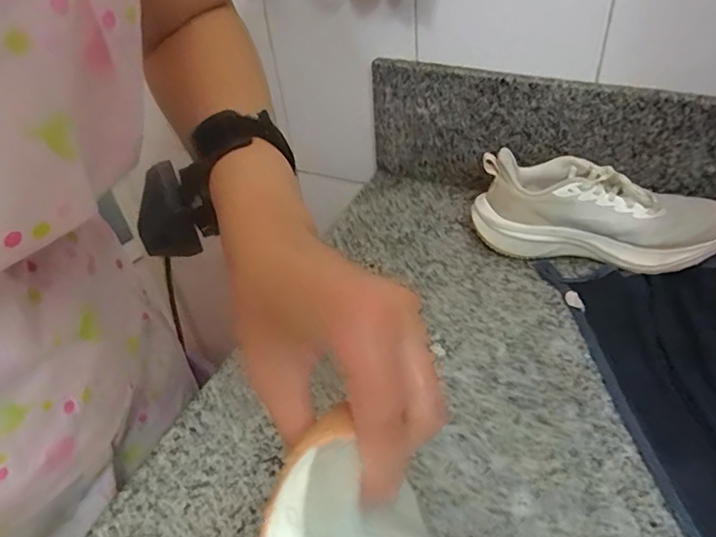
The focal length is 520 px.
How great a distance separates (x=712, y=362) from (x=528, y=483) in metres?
0.19

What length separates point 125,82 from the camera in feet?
0.84

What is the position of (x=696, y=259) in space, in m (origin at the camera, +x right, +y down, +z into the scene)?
(0.337, -0.009, 0.502)

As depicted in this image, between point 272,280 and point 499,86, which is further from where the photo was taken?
point 499,86

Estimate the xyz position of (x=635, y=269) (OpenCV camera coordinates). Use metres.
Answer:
(0.279, 0.001, 0.509)

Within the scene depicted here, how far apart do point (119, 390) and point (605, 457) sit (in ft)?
1.18

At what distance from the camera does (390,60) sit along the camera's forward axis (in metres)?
0.58

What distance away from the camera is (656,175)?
537 millimetres

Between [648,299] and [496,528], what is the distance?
26.3cm

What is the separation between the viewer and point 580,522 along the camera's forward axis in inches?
14.10

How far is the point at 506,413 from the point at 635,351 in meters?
0.13

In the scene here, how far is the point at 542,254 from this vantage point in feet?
1.75

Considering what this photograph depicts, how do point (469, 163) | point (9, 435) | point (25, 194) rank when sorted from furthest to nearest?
point (469, 163) → point (9, 435) → point (25, 194)

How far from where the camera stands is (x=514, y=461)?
0.39 meters

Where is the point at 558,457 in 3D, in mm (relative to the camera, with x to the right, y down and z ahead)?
(152, 142, 393)

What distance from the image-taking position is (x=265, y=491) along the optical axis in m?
0.39

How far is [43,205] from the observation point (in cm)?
22.9

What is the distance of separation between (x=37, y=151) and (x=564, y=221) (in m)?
0.45

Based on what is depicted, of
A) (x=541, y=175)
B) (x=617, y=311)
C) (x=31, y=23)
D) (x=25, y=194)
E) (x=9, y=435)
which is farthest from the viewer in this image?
(x=541, y=175)

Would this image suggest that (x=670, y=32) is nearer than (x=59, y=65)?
No

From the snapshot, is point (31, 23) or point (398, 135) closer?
point (31, 23)

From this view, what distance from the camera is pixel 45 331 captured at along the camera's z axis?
298 mm

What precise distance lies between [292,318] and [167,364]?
0.33m
